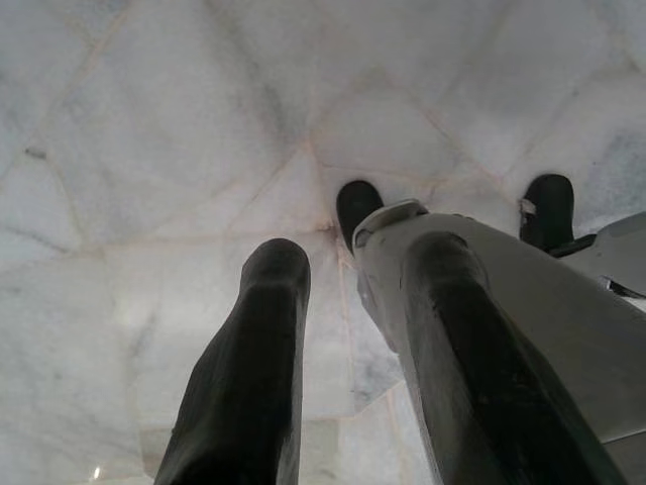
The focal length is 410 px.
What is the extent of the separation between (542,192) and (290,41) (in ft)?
1.33

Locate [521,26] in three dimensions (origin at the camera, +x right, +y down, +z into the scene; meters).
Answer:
(0.263, -0.289, 0.548)

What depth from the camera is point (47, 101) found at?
57.1 cm

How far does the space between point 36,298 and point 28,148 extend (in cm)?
22.7

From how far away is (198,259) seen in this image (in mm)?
607

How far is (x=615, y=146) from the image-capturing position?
1.878 ft

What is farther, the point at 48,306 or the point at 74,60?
the point at 48,306

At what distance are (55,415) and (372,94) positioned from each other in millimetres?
706

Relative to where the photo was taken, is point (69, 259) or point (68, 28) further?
point (69, 259)

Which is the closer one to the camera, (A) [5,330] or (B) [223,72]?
(B) [223,72]

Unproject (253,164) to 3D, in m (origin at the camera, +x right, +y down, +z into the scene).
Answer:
(-0.104, -0.109, 0.581)

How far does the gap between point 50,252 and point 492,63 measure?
69.4cm

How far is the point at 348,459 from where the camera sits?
659mm

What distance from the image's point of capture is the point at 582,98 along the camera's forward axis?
0.56 metres

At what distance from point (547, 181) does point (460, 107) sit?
16.1cm

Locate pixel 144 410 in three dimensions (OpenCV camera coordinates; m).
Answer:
(-0.292, 0.273, 0.651)

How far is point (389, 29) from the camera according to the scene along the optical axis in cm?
54.9

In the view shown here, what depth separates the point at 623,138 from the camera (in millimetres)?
571

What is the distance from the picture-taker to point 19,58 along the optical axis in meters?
0.56

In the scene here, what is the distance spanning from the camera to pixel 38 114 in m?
0.57

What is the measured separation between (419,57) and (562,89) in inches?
8.04
